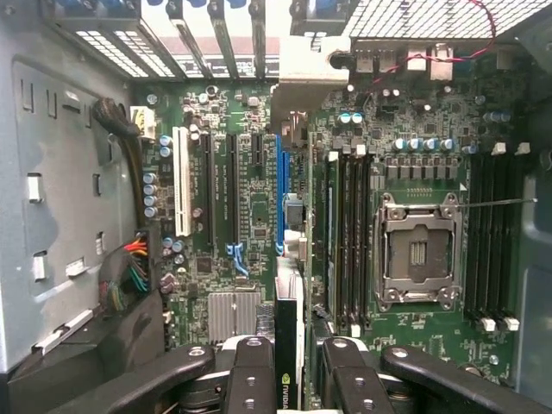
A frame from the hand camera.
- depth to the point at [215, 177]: 27.9 centimetres.
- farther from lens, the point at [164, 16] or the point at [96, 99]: The point at [96, 99].
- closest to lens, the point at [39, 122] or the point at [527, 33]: The point at [39, 122].
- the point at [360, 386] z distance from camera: 8.0 centimetres.
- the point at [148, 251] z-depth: 26.1 centimetres.
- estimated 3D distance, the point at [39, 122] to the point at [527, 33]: 29.9 centimetres.
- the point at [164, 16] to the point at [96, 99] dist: 8.4 centimetres.
